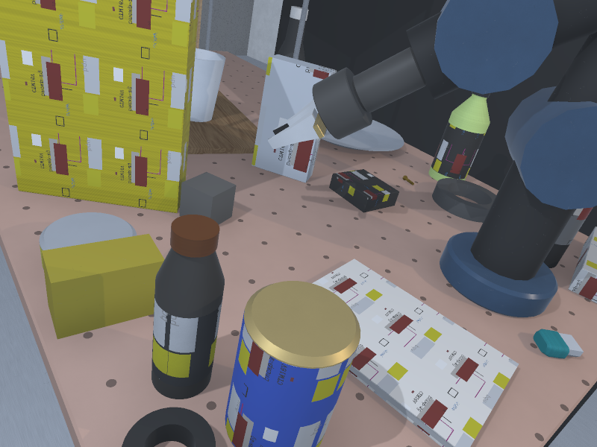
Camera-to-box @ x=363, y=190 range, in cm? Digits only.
65.1
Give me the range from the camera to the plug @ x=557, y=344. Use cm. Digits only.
44.5
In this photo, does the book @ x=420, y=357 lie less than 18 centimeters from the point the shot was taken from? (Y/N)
N
